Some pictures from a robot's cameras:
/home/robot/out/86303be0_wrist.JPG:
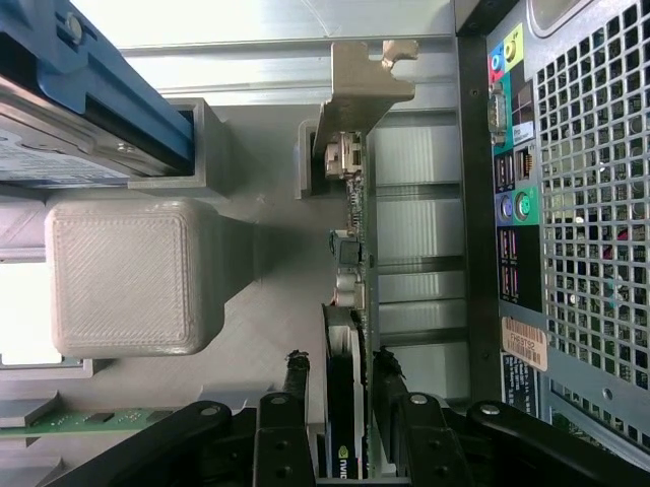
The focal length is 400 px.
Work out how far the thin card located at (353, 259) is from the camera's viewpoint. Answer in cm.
approximately 13.7 centimeters
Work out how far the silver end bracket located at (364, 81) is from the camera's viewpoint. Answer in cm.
approximately 8.8 centimeters
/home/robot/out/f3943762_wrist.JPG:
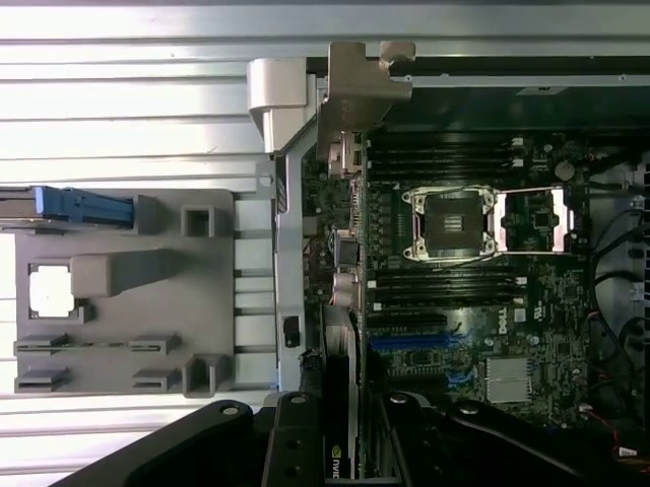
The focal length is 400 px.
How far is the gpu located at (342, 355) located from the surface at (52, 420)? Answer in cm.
approximately 42.3 centimeters
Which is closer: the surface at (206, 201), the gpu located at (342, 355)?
the gpu located at (342, 355)
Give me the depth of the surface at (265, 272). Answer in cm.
approximately 41.4 centimeters
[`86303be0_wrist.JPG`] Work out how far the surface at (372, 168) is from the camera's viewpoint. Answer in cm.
approximately 21.5 centimeters
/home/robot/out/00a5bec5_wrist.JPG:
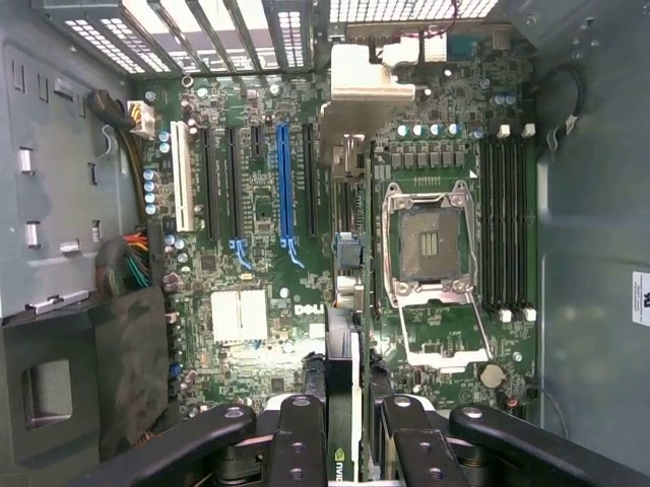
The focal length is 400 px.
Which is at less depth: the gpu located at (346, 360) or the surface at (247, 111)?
the gpu located at (346, 360)
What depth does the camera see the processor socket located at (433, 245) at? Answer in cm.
approximately 33.0 centimeters
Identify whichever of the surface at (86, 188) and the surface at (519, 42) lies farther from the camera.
the surface at (519, 42)
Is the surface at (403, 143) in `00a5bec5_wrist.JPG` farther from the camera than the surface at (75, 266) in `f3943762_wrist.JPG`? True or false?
true
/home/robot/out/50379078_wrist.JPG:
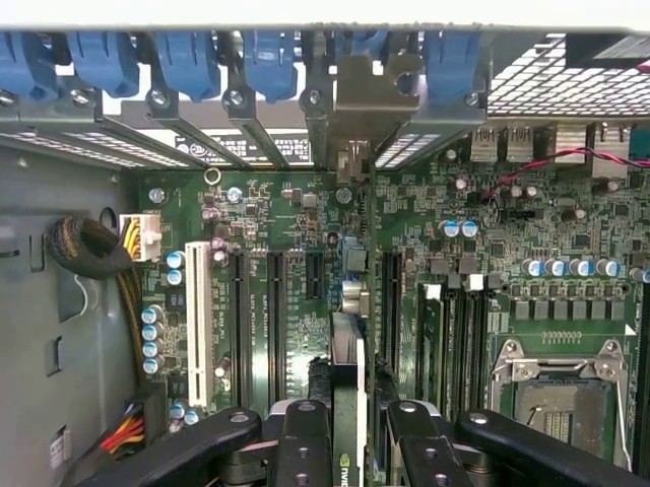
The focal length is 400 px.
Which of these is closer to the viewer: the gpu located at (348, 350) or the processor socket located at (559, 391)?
the gpu
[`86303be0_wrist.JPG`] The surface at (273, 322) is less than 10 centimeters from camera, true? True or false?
false
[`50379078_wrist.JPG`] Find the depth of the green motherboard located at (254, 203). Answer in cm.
approximately 21.3 centimeters
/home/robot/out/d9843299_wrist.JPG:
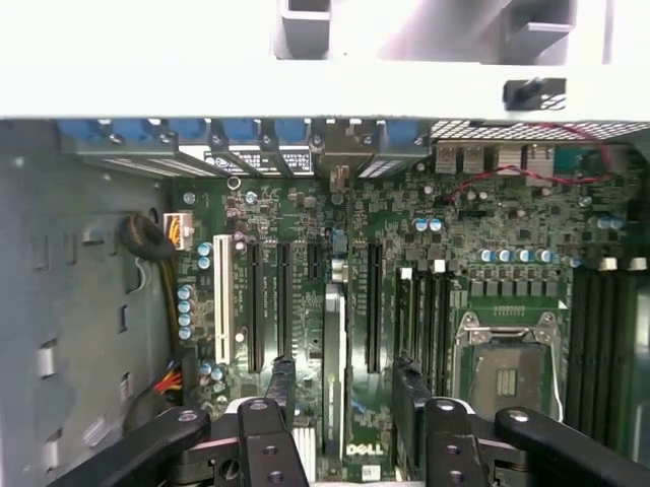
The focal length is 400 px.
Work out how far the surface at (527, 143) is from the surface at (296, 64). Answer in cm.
approximately 17.8 centimeters
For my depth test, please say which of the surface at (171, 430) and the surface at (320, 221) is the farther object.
the surface at (320, 221)
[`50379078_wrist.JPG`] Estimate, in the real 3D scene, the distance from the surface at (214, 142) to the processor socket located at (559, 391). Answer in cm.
approximately 21.9 centimeters
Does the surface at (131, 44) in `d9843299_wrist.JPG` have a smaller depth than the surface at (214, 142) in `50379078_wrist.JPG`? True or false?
false
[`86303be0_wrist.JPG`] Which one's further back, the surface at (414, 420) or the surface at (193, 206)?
the surface at (414, 420)
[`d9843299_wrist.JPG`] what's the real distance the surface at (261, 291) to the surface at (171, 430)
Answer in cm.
approximately 18.5 centimeters
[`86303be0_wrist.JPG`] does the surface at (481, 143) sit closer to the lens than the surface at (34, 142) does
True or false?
false
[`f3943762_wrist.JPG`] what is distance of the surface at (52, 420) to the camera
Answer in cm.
approximately 41.2 centimeters
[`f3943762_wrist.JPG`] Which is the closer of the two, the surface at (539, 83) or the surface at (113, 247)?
the surface at (539, 83)
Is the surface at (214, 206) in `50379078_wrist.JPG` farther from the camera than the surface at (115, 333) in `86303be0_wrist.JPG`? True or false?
true
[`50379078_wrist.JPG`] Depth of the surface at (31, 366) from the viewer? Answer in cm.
approximately 14.8 centimeters
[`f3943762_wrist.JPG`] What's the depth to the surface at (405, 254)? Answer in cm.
approximately 39.7 centimeters
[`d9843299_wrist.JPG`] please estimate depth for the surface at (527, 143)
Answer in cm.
approximately 23.9 centimeters
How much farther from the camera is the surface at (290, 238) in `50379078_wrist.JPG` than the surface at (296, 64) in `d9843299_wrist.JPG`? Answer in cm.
9.6 centimeters
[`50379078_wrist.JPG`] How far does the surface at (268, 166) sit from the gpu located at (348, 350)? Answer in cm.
approximately 10.8 centimeters
